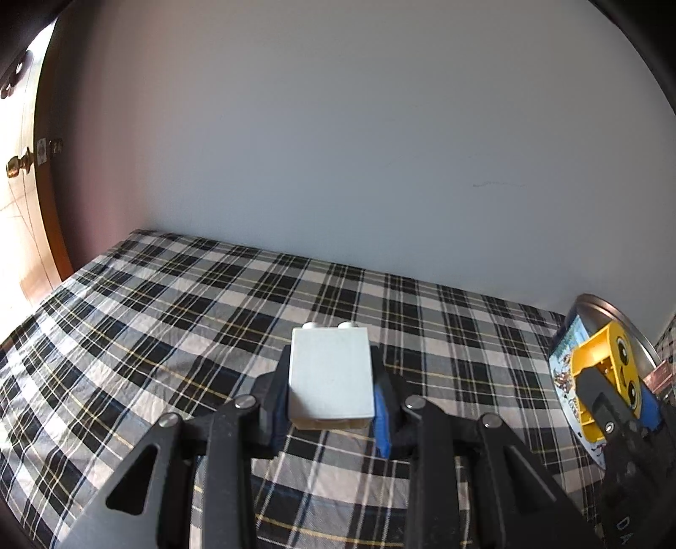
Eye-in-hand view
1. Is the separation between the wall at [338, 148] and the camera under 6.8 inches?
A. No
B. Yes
A.
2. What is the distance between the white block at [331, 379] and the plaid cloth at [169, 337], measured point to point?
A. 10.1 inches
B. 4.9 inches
A.
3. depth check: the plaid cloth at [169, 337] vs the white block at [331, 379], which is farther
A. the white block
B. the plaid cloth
B.
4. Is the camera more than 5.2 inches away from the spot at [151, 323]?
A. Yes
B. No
A.
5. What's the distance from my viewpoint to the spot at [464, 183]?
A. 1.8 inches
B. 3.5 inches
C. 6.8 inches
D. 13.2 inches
D.
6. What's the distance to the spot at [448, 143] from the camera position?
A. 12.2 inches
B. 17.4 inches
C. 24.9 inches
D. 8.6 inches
A.
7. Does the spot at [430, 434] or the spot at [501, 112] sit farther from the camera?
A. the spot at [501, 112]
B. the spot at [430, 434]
A.
